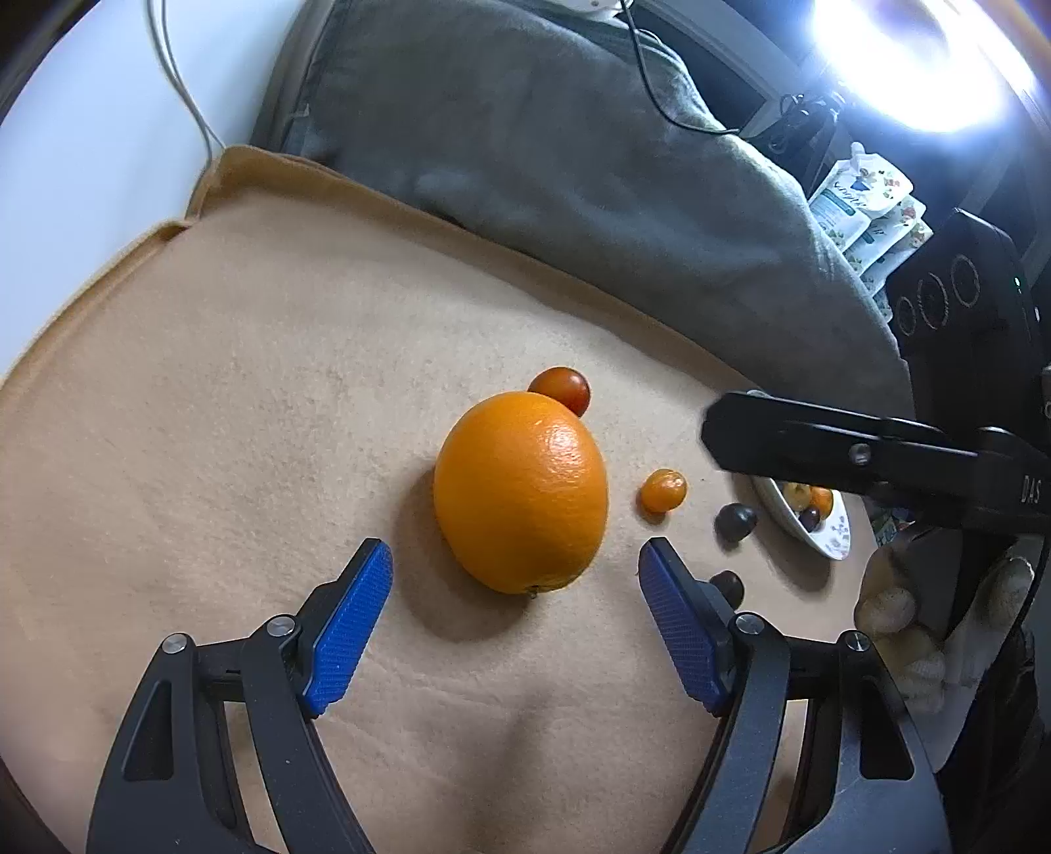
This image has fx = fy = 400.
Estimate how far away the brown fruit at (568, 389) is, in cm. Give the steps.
Actual span ~ 2.8 cm
Edge pixels: (540, 374), (589, 400)
Span in pixels = sqrt((589 - 540)**2 + (400 - 374)**2) = 55 px
Distance = focal length * actual span / span in pixels = 400 * 2.8 / 55 = 20.4 cm
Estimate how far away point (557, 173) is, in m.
0.23
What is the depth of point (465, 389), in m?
0.20
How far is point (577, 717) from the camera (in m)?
0.12
